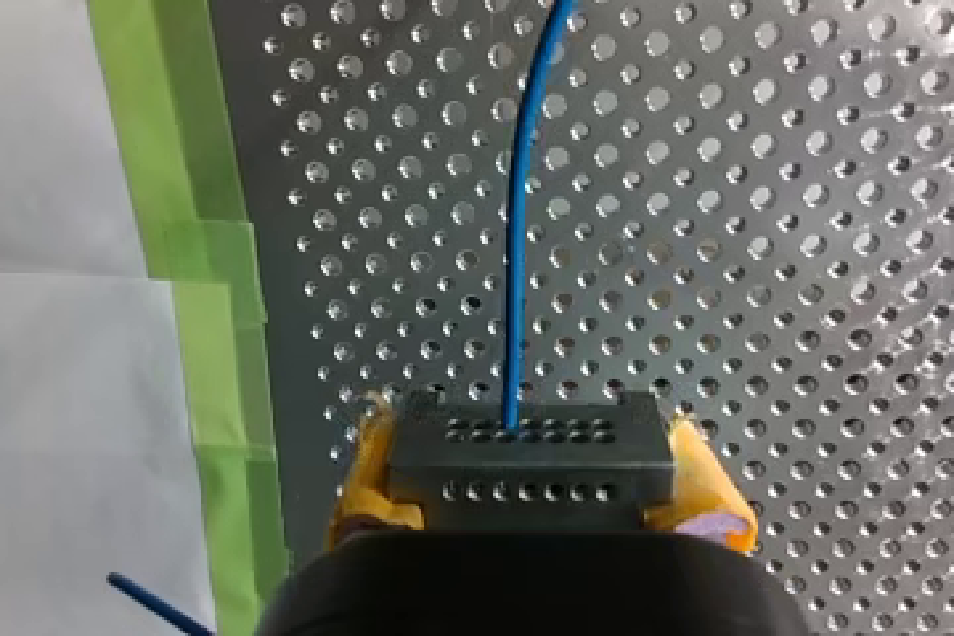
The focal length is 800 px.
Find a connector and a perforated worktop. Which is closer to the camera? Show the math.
Connector: at (533, 451), depth: about 11.6 cm
Perforated worktop: at (814, 266), depth: about 32.1 cm
Compare the depths: 11.6 < 32.1
Closer: connector
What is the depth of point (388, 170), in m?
0.33
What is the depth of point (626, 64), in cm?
30.5
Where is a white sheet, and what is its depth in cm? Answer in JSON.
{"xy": [46, 329], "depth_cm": 37.5}
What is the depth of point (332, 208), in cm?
33.6
